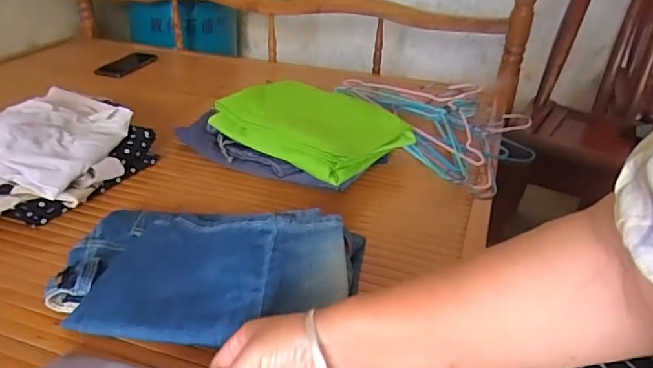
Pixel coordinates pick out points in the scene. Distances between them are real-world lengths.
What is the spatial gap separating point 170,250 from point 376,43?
85.0 centimetres

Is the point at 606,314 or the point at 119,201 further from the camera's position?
the point at 119,201

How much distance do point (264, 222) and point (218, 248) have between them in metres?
0.06

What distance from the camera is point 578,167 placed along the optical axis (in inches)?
40.14

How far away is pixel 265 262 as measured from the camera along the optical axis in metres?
0.54

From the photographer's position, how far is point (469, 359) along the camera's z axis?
1.151ft

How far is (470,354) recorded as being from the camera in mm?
349

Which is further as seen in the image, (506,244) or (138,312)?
(138,312)

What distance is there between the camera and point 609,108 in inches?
47.28

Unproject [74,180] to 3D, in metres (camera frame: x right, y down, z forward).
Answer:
(-0.337, -0.004, 0.681)

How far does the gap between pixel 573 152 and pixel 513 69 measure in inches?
9.84

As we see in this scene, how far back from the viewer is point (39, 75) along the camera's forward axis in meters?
1.08

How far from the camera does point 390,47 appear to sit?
161.6cm

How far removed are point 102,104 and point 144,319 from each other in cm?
45.5

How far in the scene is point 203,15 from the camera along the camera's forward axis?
1400mm

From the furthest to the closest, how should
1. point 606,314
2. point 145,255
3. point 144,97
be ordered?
point 144,97 > point 145,255 > point 606,314

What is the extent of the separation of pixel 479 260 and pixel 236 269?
274 millimetres

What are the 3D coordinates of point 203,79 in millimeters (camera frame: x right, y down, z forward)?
(-281, -240, 1178)

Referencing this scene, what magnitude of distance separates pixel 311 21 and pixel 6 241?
1222 mm

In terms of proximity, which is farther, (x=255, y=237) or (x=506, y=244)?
(x=255, y=237)

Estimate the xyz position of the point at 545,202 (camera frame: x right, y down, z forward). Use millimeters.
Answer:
(584, 50, 1403)

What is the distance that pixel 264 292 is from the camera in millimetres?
505

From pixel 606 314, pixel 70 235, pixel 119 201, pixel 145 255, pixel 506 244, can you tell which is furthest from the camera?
pixel 119 201
